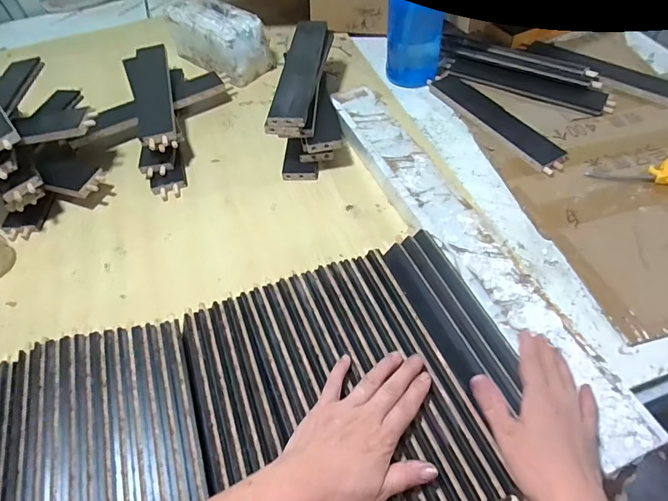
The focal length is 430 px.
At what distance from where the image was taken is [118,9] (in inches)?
45.65

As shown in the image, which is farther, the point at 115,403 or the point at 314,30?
the point at 314,30

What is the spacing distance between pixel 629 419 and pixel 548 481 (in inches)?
5.85

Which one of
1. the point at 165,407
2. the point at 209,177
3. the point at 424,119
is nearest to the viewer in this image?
the point at 165,407

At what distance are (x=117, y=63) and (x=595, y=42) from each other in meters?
0.994

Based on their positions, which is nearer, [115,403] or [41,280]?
[115,403]

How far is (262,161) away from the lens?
73.3cm

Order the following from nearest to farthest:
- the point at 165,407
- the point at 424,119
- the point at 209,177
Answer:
the point at 165,407 → the point at 209,177 → the point at 424,119

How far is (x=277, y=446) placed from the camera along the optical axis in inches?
16.22

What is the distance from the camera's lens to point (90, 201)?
0.701m

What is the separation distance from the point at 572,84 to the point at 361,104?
39.5 centimetres

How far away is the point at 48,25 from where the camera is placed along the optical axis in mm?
1139

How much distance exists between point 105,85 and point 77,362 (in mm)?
605

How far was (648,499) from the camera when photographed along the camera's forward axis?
116.9 cm

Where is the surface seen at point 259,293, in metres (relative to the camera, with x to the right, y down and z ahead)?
(-0.090, 0.052, 0.520)

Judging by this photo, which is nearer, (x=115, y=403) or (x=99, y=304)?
(x=115, y=403)

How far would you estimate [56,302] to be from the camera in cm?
59.1

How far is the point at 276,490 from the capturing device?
0.332 meters

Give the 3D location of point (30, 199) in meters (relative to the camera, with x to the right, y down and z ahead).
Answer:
(-0.453, -0.076, 0.646)

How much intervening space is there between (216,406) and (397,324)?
0.686ft

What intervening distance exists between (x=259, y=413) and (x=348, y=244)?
26.5 centimetres

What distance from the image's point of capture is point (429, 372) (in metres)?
0.440

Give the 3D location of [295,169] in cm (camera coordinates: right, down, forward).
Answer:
(-6.3, -13.3, 70.7)
